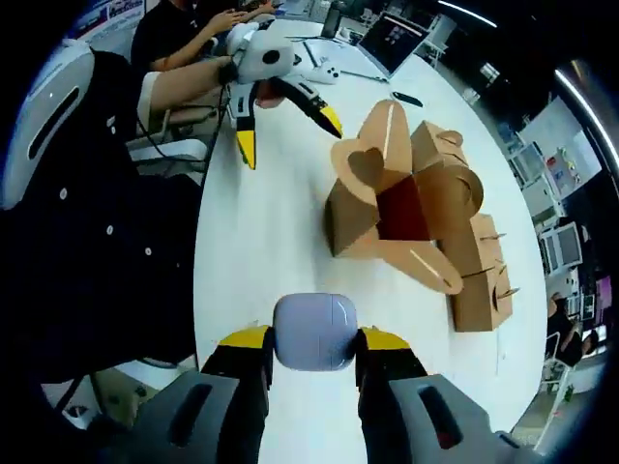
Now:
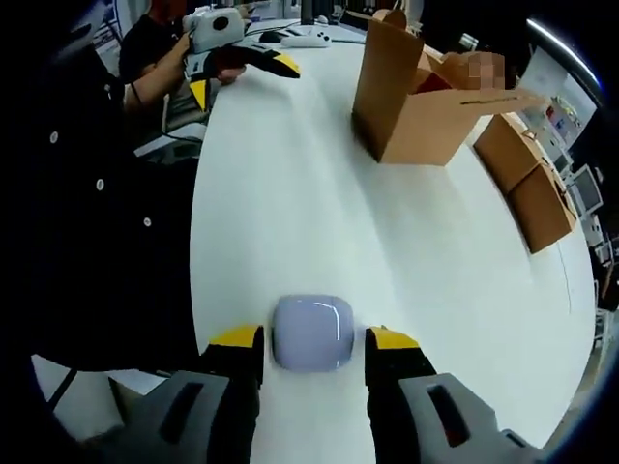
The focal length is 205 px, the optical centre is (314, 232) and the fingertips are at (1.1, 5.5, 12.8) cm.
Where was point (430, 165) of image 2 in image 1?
[378, 259]
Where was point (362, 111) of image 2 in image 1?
[334, 205]
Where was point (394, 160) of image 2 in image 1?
[346, 257]
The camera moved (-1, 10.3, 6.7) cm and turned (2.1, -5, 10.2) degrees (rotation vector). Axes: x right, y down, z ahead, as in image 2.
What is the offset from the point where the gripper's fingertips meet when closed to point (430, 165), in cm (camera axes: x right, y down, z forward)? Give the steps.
Same point in image 1: (378, 259)
Lens distortion: too large to triangulate
Depth ~ 19.7 cm
Right of the camera ~ 13.3 cm
Down from the camera ~ -7.6 cm
From the fingertips = (right, down, depth) - fingertips = (13.3, -7.6, 19.7) - (1.1, 5.5, 12.8) = (12.2, -13.1, 6.9) cm
If I closed now, would that point be between the fingertips? no
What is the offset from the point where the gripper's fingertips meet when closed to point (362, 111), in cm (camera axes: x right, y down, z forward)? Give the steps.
Same point in image 1: (334, 205)
Lens distortion: too large to triangulate
Depth ~ 19.4 cm
Right of the camera ~ 5.3 cm
Down from the camera ~ -13.4 cm
From the fingertips = (right, down, depth) - fingertips = (5.3, -13.4, 19.4) - (1.1, 5.5, 12.8) = (4.2, -18.9, 6.6) cm
If I closed now, would that point be between the fingertips? no
